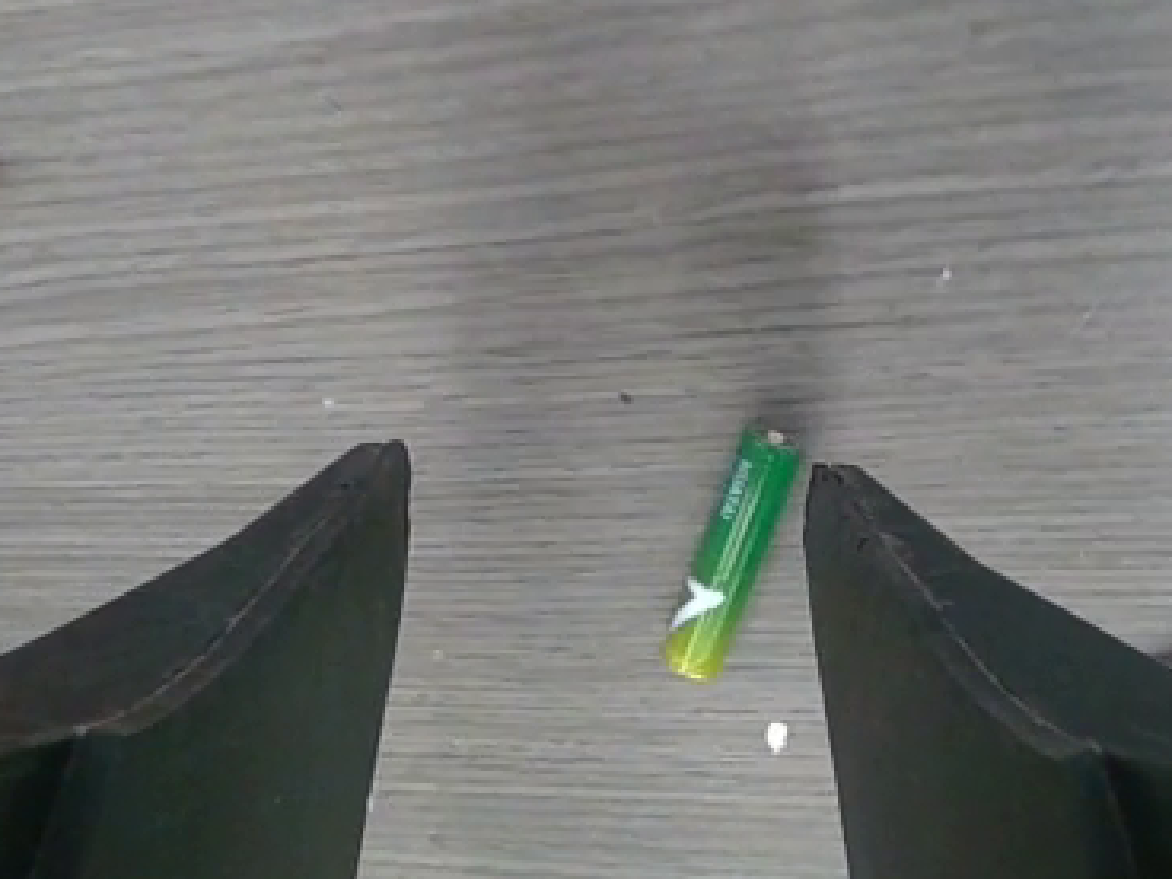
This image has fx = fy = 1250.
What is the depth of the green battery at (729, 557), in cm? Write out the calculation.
Real span ≈ 4.3 cm
Opposite edges: (684, 677), (779, 430)
Apparent span = √((779 − 684)² + (677 − 430)²) = 265 px
Distance = focal length × real span / apparent span = 1250 × 4.3 / 265 = 20.3 cm
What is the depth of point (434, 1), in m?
0.198
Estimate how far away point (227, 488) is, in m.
0.226
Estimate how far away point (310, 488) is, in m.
0.131
